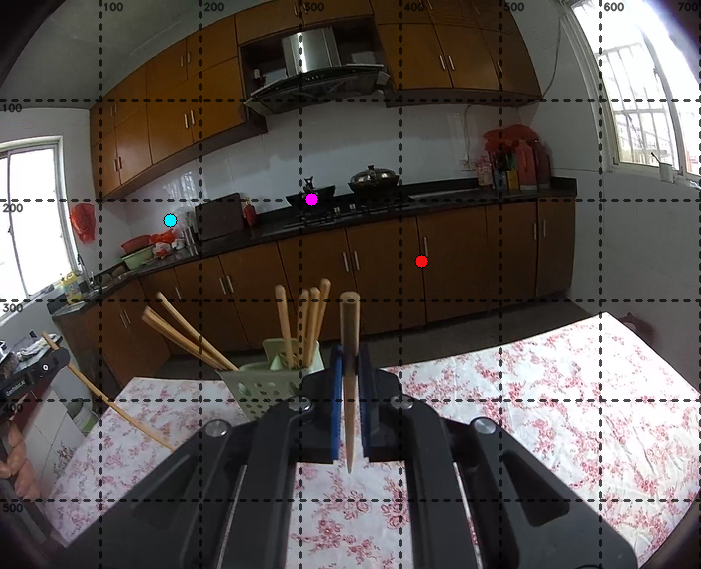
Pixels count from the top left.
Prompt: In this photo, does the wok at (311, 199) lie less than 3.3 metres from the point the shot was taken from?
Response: yes

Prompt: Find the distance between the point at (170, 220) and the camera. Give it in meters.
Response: 1.84 metres

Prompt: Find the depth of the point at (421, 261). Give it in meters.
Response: 1.45 metres

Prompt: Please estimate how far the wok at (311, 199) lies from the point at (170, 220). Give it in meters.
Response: 1.32 metres

